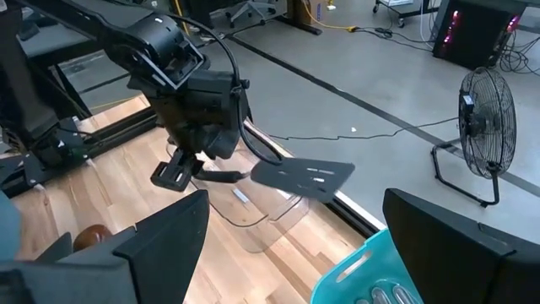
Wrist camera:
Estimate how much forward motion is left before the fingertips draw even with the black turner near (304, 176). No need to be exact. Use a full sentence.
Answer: Projected onto the approach axis, the distance from the fingertips to the black turner near (304, 176) comes to 28 cm.
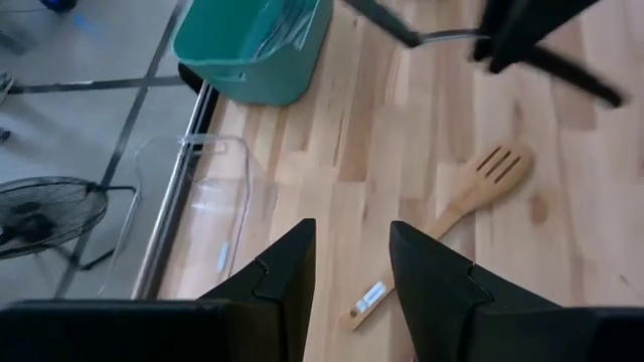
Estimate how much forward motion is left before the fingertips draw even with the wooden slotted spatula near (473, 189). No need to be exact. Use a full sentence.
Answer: Projected onto the approach axis, the distance from the fingertips to the wooden slotted spatula near (473, 189) comes to 26 cm.
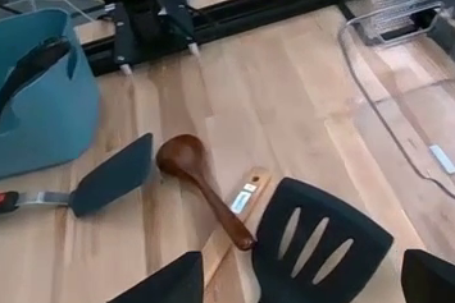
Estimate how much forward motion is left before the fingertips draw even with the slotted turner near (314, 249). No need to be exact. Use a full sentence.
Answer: Projected onto the approach axis, the distance from the fingertips to the slotted turner near (314, 249) comes to 24 cm.
